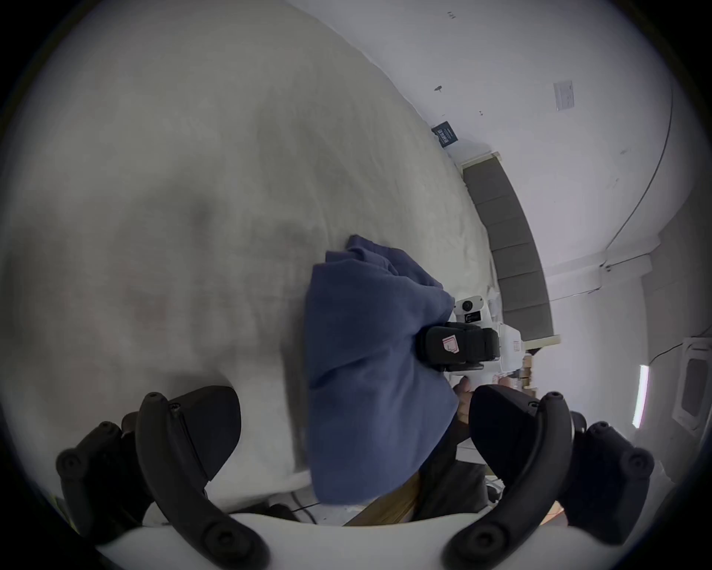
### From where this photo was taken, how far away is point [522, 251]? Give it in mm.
Around 889mm.

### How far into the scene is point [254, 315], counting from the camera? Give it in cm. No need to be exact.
Around 10cm.

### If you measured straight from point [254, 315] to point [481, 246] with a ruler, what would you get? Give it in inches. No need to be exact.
Around 39in.

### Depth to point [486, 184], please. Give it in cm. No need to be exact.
Around 108cm.

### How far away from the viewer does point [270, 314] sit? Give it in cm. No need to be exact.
Around 11cm.

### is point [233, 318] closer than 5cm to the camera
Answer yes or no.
No.

